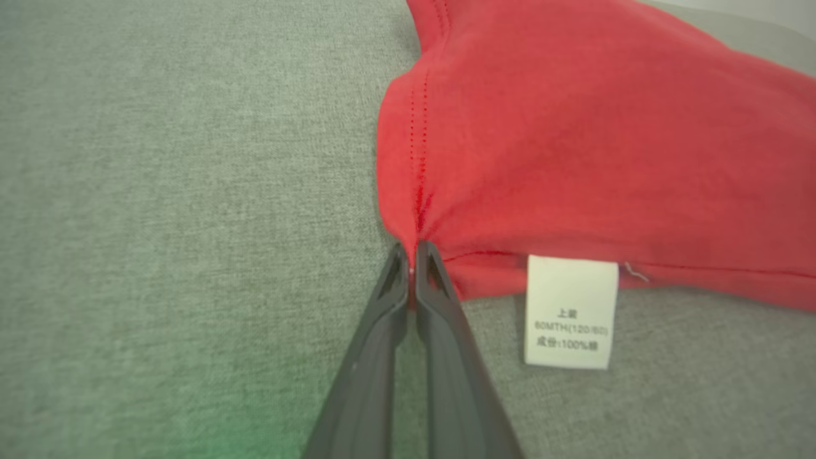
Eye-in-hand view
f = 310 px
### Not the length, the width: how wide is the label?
2.6 cm

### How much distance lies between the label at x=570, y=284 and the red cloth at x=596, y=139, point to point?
5.5 cm

